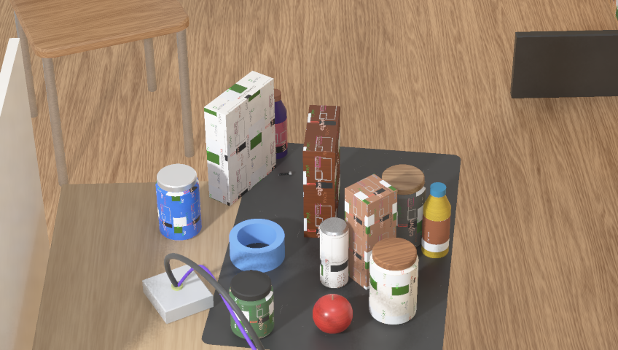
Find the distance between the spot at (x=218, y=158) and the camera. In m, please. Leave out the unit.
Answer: 2.97
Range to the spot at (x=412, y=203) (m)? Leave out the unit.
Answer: 2.84
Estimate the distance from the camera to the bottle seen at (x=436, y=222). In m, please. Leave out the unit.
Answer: 2.84
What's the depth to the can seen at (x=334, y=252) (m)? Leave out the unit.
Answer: 2.76
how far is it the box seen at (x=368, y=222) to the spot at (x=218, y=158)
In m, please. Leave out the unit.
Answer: 0.40
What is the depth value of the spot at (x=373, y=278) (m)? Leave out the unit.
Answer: 2.69
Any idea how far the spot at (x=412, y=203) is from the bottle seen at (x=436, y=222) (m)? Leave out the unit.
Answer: 0.06
